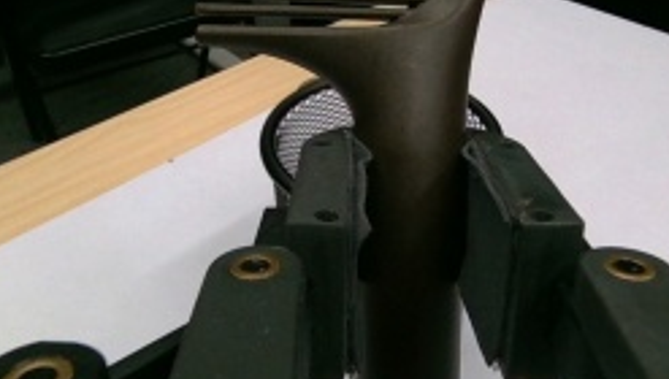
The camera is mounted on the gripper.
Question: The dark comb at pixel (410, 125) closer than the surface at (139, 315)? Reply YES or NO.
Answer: YES

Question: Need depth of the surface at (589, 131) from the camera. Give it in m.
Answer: 0.385

